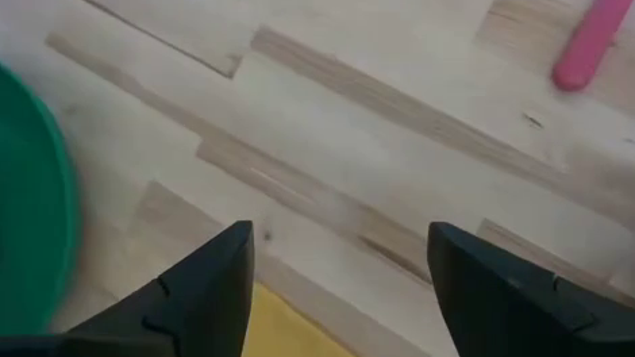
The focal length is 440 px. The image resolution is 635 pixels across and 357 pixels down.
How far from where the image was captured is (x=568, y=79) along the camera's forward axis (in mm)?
249

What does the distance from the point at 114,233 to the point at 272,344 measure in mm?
139

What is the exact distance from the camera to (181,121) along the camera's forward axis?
0.307 meters

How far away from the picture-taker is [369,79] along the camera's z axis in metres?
0.280

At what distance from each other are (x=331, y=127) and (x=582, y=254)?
16.5cm

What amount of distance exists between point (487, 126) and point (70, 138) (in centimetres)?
29.4

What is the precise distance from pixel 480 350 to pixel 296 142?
217 mm

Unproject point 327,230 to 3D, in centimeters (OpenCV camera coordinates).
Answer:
(0.6, 3.3, 28.3)

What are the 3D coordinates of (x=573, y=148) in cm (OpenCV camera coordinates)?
(14.8, -1.8, 25.4)

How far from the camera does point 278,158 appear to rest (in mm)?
291

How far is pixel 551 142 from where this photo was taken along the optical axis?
0.841 ft

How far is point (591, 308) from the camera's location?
66 millimetres

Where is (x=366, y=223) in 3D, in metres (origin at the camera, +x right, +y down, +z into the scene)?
(0.031, 0.028, 0.278)

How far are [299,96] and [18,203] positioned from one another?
233 mm

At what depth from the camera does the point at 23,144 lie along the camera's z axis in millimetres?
330

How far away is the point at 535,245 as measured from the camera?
0.257 metres

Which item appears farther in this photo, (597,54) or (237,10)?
(237,10)

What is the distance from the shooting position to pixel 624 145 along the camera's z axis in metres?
0.248

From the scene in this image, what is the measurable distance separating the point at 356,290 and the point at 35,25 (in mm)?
315
